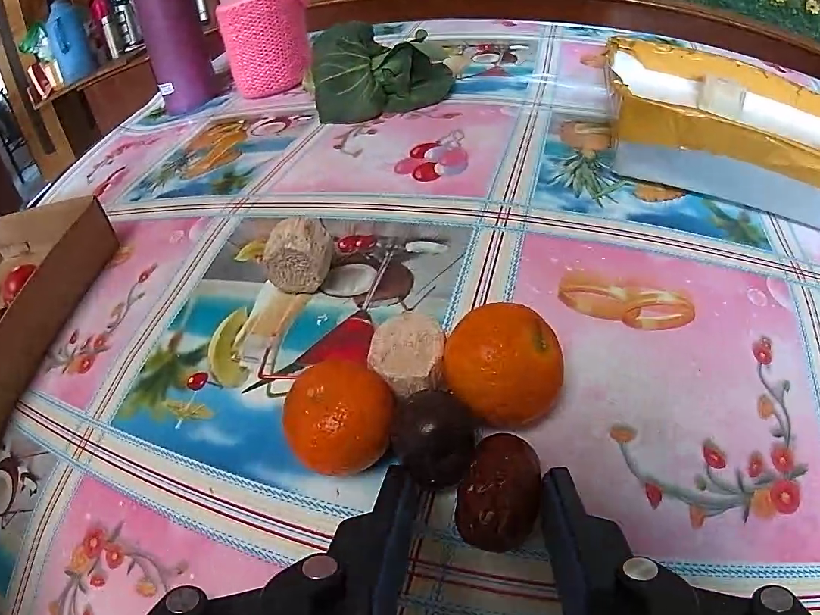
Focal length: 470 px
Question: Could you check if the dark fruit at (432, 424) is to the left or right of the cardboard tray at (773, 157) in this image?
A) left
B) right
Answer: A) left

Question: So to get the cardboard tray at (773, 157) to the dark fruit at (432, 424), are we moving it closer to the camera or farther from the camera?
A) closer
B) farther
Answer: A) closer

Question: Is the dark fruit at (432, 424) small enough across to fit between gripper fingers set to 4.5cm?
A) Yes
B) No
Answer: A) Yes

